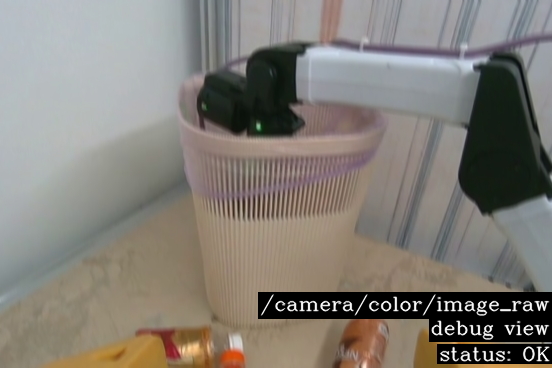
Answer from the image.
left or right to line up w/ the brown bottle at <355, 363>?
right
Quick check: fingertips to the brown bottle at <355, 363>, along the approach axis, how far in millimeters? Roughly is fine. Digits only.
260
